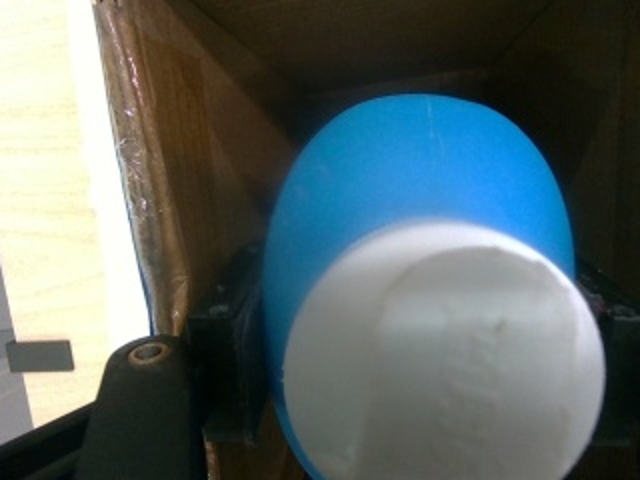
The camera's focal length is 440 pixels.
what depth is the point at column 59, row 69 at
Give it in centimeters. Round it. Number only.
26

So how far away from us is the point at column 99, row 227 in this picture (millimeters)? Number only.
272

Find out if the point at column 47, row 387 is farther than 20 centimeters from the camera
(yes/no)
yes

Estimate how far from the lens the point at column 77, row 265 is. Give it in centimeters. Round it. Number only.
28

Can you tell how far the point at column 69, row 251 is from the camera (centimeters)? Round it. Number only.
28

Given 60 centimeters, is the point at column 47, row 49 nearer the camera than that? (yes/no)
yes

